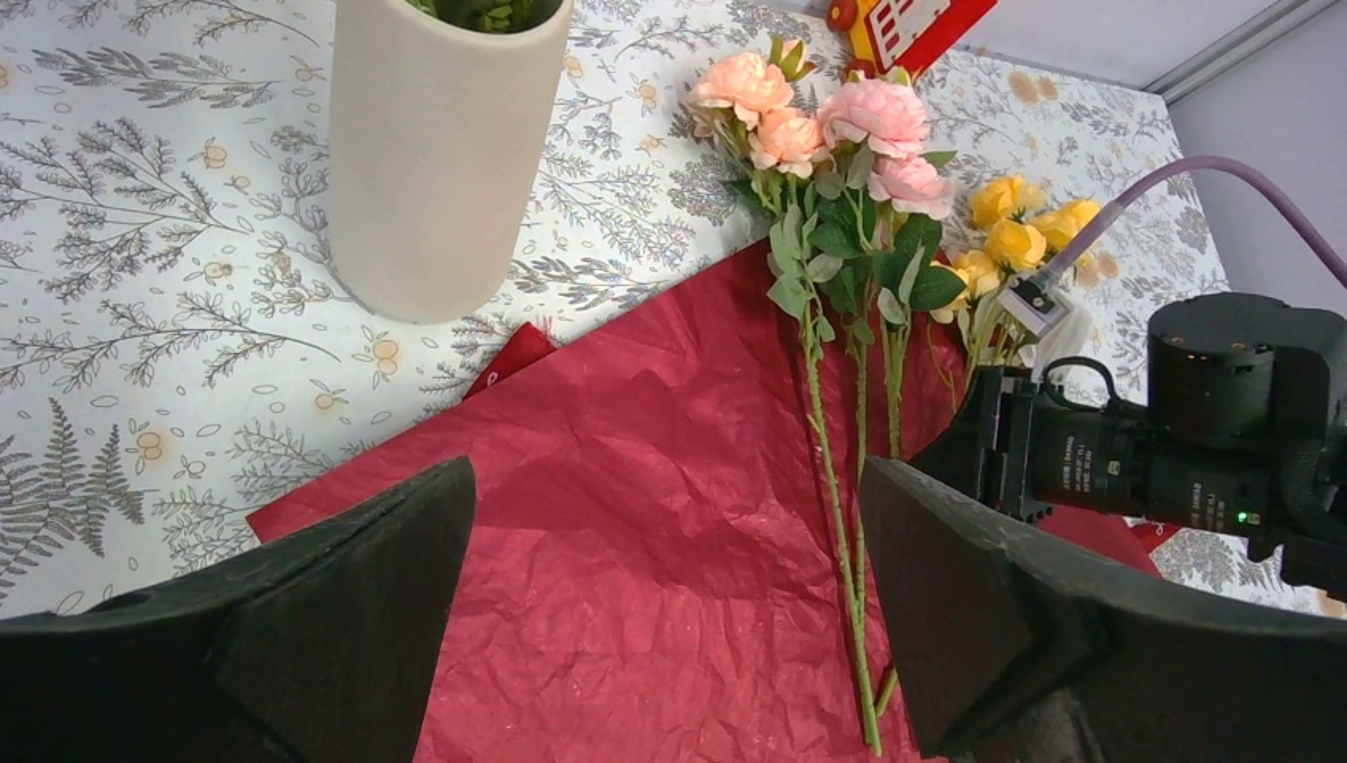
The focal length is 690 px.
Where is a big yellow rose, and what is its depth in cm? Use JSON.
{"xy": [1007, 197], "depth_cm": 57.0}
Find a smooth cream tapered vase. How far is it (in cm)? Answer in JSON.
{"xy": [442, 88], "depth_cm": 22.2}
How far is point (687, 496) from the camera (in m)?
0.425
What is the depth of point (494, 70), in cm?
21.8
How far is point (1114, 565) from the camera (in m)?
0.086
